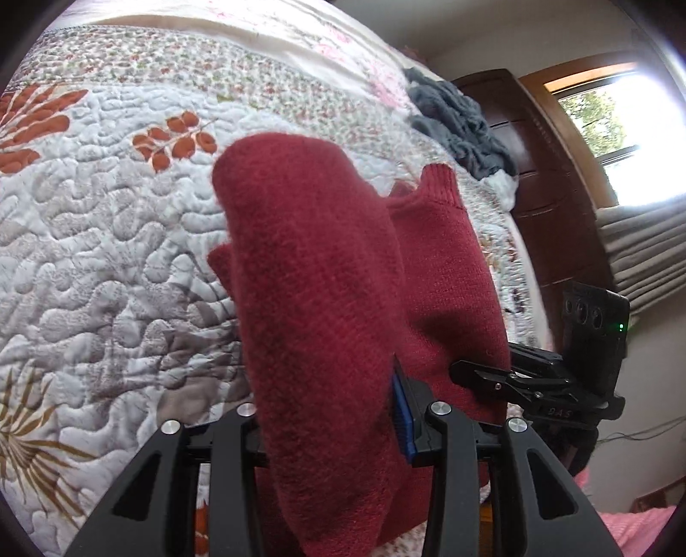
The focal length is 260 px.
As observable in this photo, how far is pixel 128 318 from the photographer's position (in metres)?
0.11

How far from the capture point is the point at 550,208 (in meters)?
0.91

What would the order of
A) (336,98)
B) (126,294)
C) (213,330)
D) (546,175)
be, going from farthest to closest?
(546,175) → (336,98) → (213,330) → (126,294)

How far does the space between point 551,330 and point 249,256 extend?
1.25 metres

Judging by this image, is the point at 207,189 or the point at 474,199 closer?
the point at 207,189

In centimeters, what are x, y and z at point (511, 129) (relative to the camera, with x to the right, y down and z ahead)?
(90.5, -87.3, 99.6)

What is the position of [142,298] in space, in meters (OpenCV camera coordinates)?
(-0.116, 0.004, 0.120)

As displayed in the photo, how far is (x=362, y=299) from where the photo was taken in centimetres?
9.0

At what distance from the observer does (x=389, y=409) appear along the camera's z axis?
9.2 cm

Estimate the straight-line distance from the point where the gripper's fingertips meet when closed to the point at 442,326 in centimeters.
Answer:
8.4

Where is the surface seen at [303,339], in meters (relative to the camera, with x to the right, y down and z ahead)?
(-0.011, 0.013, 0.071)

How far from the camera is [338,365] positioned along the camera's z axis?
7.6 centimetres

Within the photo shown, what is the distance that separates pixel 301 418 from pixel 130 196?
0.17m

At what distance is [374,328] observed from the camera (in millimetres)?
93

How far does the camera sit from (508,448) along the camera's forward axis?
0.06 meters

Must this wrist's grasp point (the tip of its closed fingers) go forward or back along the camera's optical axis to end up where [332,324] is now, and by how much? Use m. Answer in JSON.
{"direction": "back", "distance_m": 0.052}

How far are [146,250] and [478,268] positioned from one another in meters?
0.23

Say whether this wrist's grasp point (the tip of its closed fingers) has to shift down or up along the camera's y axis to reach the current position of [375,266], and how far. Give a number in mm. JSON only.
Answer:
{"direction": "up", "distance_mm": 45}

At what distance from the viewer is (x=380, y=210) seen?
0.12m

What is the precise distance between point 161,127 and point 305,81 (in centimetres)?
28.0

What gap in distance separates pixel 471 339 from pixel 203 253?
0.20 metres

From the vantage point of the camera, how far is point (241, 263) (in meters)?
0.07

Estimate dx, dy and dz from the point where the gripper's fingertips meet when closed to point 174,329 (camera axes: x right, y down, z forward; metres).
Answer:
(-0.099, -0.012, 0.000)

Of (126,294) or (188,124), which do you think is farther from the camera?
(188,124)

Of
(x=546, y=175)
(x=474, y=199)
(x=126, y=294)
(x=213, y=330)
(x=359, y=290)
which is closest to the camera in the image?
(x=359, y=290)

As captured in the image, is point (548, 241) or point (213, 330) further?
point (548, 241)

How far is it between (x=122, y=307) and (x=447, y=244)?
8.81 inches
